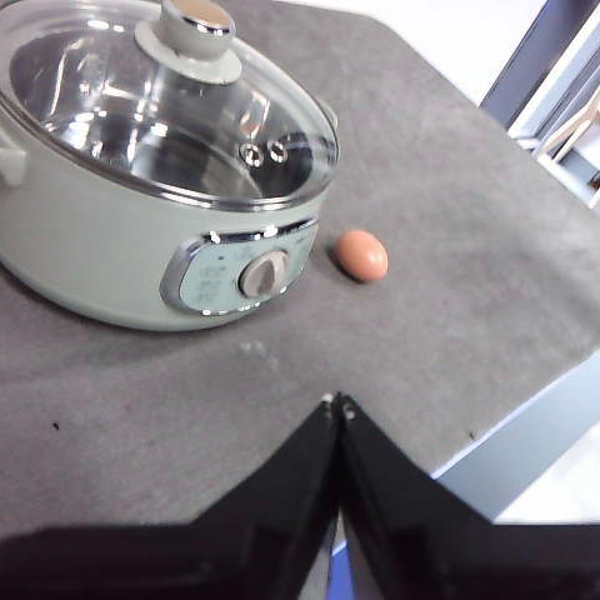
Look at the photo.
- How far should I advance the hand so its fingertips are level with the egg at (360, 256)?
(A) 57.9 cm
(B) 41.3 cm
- B
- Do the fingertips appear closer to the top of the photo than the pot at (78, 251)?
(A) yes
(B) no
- B
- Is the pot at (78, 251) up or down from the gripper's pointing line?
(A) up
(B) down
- B
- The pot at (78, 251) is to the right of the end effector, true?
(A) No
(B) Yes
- A
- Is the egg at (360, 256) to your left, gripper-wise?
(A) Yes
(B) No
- B
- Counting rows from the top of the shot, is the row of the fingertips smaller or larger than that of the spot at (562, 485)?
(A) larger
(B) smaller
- B
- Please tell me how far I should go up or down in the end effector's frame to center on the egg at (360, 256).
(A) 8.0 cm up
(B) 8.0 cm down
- B
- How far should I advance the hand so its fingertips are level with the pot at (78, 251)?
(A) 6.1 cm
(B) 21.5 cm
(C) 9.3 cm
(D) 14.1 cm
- B
